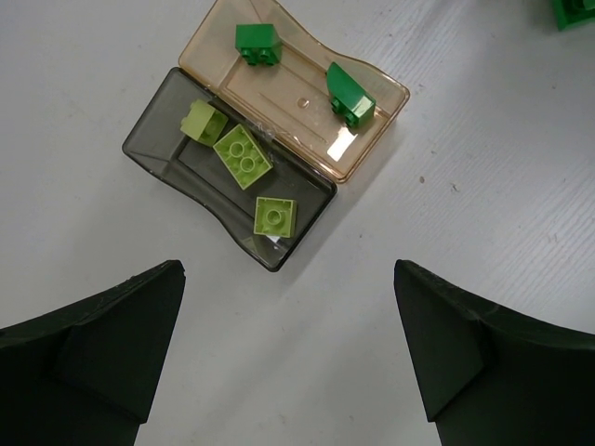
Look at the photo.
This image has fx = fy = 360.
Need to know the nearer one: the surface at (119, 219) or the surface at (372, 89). the surface at (372, 89)
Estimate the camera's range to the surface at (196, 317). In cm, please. 34.8cm
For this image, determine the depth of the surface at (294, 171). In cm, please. 32.6cm
